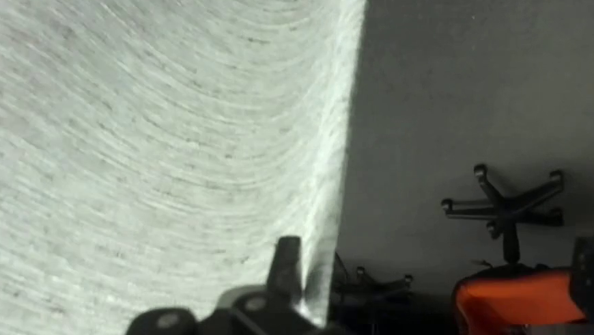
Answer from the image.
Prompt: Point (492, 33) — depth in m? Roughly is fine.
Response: Approx. 1.7 m.

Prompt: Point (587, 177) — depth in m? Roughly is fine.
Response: Approx. 2.3 m.

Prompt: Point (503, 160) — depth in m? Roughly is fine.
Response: Approx. 2.3 m.

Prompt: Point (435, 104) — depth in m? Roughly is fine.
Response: Approx. 2.1 m.

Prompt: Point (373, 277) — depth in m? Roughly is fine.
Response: Approx. 3.7 m.

